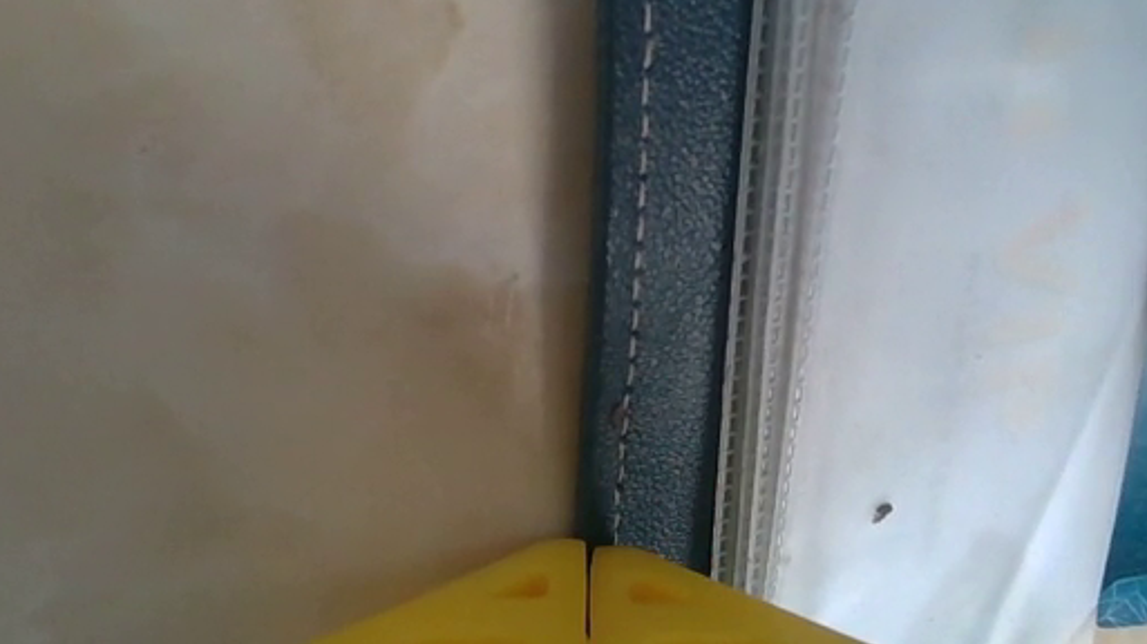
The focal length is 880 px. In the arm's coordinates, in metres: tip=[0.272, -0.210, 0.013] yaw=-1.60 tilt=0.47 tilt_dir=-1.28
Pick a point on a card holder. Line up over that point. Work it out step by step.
Card holder: at (653, 171)
Spot straight below the gripper: (580, 575)
Gap right in the image ~ 0.004 m
Gap up in the image ~ 0.045 m
Image right, in the arm's axes = (cos(yaw), sin(yaw)) = (cos(-1.60), sin(-1.60)) = (-0.029, -1.000)
Image up, in the arm's axes = (-sin(yaw), cos(yaw)) = (1.000, -0.029)
Move = gap right * image right + gap up * image up = 0.004 * (-0.029, -1.000) + 0.045 * (1.000, -0.029) = (0.045, -0.005) m
Target = tip + move = (0.272, -0.210) + (0.045, -0.005) = (0.317, -0.215) m
Distance to move = sqrt(0.045**2 + (-0.005)**2) = 0.045 m
Lined up already (within 0.02 m)? 0.045 >= 0.02, so no
